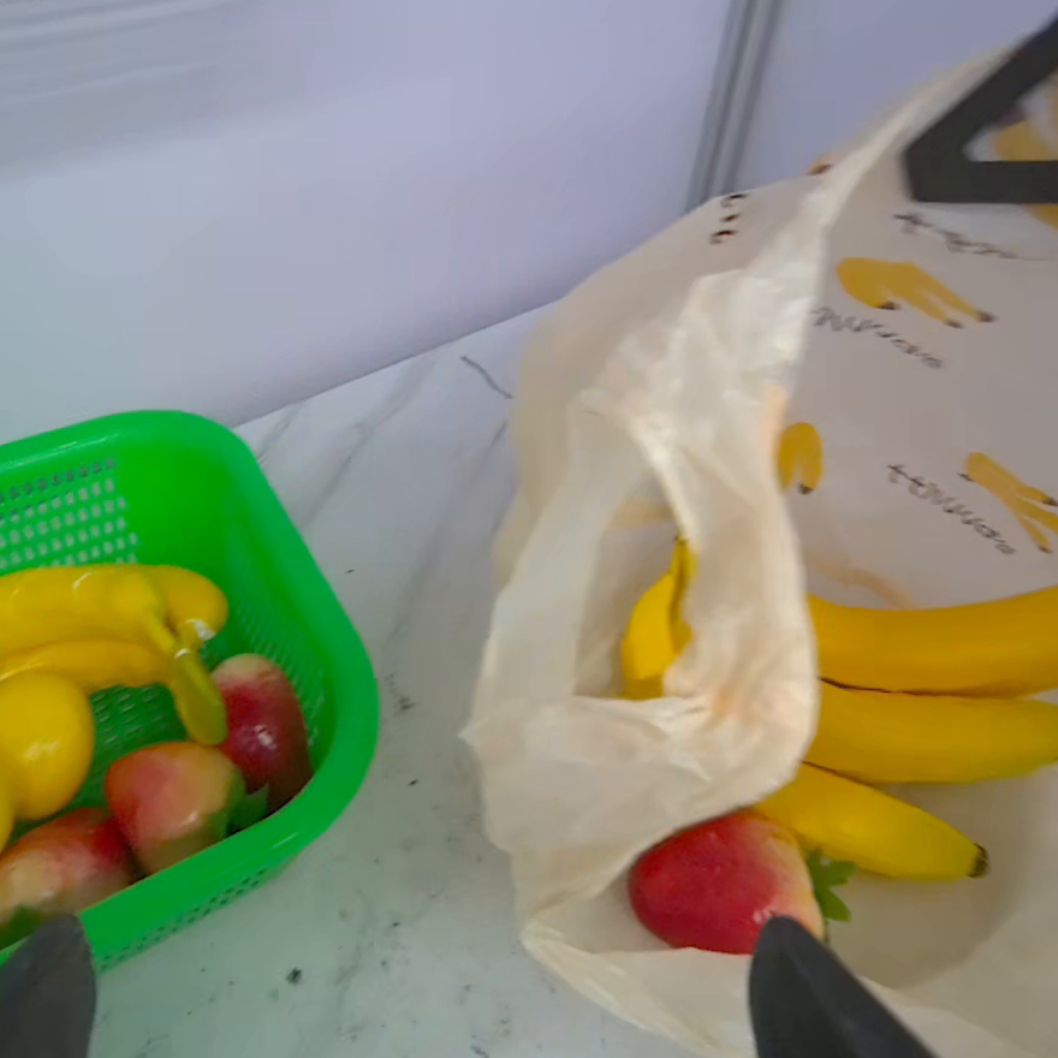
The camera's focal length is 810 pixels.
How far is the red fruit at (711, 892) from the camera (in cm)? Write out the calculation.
Physical size: about 7.3 cm
Edge pixels: (637, 916), (804, 863)
Apparent size = sqrt((804 - 637)^2 + (916 - 863)^2) = 175 px
Depth = focal length * physical size / apparent size = 810 * 7.3 / 175 = 33.8 cm
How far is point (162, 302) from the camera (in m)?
0.55
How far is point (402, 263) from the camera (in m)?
0.65
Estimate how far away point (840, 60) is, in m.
0.67
